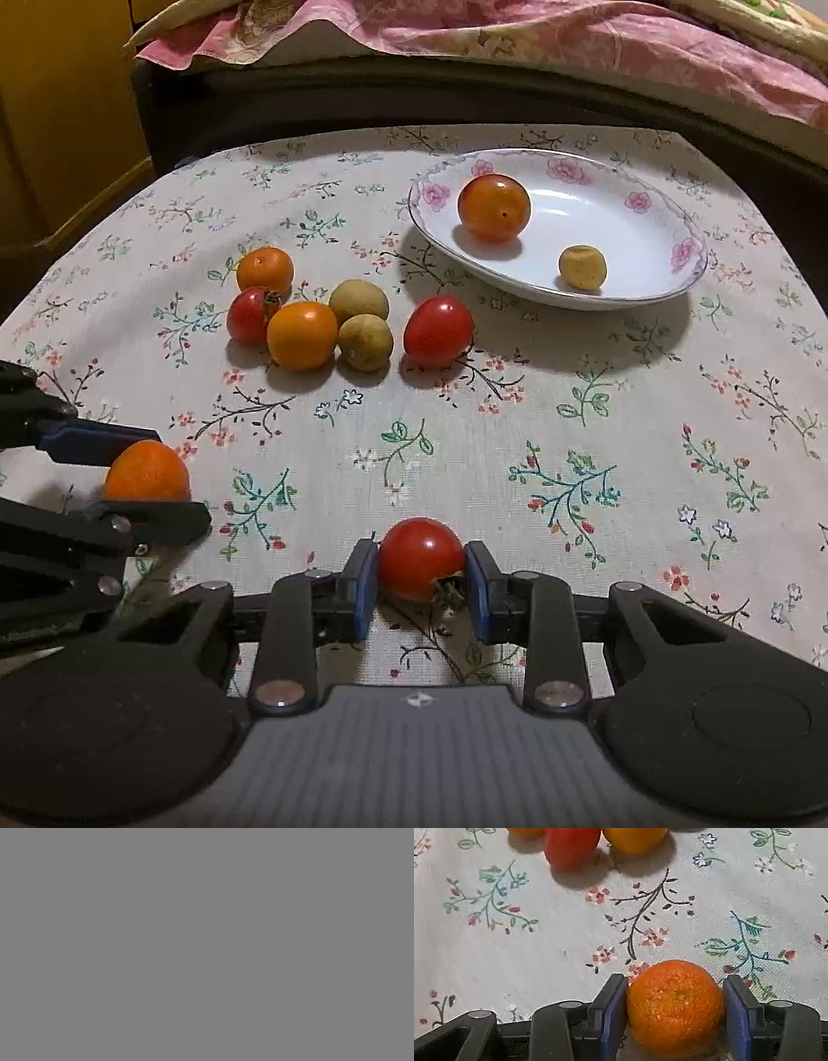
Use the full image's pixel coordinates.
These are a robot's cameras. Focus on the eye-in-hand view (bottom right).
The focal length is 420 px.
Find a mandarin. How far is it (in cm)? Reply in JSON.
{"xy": [674, 1006], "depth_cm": 13.2}
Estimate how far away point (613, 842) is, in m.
0.201
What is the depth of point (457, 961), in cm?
17.9
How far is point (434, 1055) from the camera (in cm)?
7.8
